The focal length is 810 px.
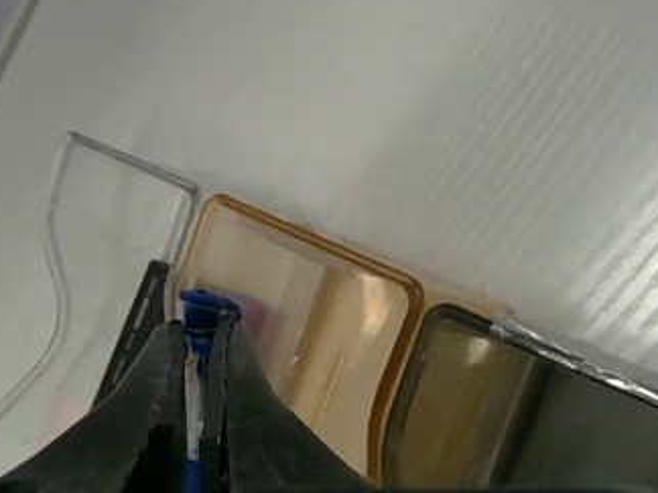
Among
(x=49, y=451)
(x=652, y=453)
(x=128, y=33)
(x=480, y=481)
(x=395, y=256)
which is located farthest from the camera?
(x=128, y=33)

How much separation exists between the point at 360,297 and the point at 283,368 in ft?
0.134

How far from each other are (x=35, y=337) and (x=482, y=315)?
0.780 feet

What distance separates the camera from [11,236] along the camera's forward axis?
0.416 metres

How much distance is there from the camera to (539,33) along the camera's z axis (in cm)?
25.9

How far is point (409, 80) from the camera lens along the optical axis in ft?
0.932

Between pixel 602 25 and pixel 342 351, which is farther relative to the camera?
pixel 342 351

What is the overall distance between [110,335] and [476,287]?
175 millimetres

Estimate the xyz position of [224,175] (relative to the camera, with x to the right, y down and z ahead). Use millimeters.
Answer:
(-44, -29, 329)

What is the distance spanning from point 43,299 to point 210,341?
0.286 meters

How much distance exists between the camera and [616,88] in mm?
243

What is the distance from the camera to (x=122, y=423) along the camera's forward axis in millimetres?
95

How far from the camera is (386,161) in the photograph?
28.5cm

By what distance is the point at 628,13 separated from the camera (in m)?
0.244

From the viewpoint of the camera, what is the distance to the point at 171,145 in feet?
1.153

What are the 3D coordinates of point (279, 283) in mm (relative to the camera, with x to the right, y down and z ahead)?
(-19, 13, 297)

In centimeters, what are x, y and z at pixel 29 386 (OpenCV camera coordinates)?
(-14.9, 7.0, 38.6)

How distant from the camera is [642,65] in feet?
0.785

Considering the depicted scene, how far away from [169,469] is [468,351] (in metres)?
0.179

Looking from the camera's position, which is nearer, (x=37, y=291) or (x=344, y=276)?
(x=344, y=276)

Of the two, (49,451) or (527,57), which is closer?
(49,451)

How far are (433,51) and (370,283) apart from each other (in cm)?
8.2

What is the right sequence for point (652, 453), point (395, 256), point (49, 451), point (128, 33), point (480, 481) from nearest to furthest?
point (49, 451)
point (652, 453)
point (480, 481)
point (395, 256)
point (128, 33)
